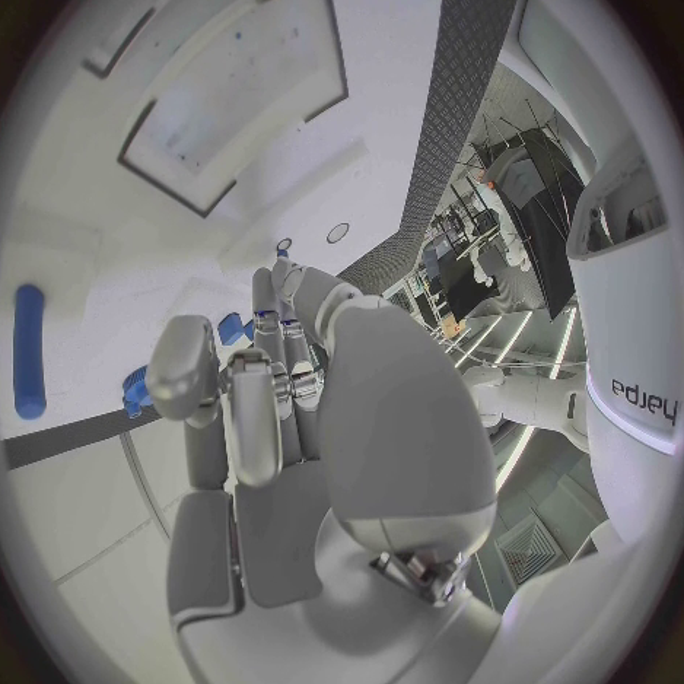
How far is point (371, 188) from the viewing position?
0.136m

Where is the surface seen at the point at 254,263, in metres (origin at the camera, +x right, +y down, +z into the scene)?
(-0.064, -0.046, 0.131)

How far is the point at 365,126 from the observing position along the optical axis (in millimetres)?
83

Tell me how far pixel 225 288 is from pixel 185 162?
0.333 feet

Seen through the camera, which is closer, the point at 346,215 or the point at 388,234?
the point at 346,215

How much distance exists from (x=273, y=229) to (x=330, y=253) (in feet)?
0.270

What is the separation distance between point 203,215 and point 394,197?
0.554 ft

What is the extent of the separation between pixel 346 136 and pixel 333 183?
0.028m

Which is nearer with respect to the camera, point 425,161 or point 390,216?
point 425,161

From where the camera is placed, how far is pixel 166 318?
11.2 centimetres

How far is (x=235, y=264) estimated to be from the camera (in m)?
0.120

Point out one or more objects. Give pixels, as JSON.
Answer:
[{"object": "blue peg", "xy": [28, 350]}]

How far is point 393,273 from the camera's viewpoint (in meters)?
0.463

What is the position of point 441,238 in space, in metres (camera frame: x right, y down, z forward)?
(1.181, -0.982, 2.037)

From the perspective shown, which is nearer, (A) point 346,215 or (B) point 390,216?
(A) point 346,215

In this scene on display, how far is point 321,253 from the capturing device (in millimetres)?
177

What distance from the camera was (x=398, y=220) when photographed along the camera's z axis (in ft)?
0.734

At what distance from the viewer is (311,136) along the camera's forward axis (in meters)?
0.074
